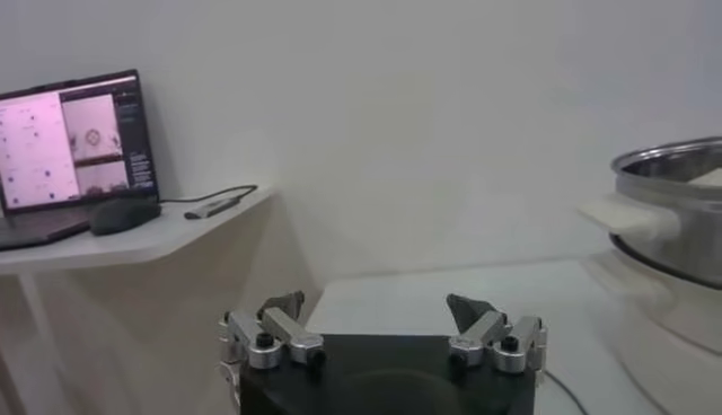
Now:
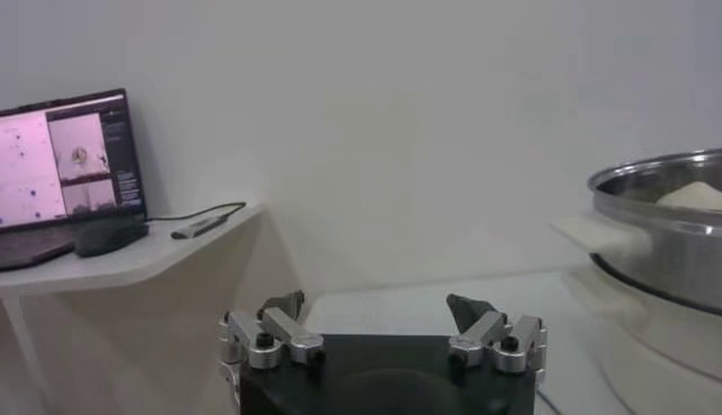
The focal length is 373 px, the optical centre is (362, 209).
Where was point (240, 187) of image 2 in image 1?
[251, 171]
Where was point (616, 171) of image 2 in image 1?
[641, 155]
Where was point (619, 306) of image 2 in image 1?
[643, 289]
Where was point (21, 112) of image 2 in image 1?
[36, 92]
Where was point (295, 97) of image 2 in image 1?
[308, 79]
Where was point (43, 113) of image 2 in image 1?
[56, 94]
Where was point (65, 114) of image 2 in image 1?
[79, 95]
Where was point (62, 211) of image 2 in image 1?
[76, 192]
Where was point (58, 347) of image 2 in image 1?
[72, 327]
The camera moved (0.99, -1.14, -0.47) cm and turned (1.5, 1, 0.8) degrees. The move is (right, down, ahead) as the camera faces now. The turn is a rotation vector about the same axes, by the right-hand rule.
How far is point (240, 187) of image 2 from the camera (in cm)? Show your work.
Match in image 1: (251, 171)
Lens distortion: small
With the camera's turn undone = (251, 171) rotated by (-1.5, -1, -0.8) degrees = (244, 182)
Shift in y = 182 - 187 = -5 px, too small to triangulate
Estimated depth ≈ 73.6 cm
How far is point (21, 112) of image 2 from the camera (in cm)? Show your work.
Match in image 1: (36, 92)
Lens distortion: small
With the camera's turn undone = (36, 92) rotated by (-1.5, -1, -0.8) degrees = (25, 106)
Shift in y = 106 - 112 = -6 px, too small to triangulate
Estimated depth ≈ 74.0 cm
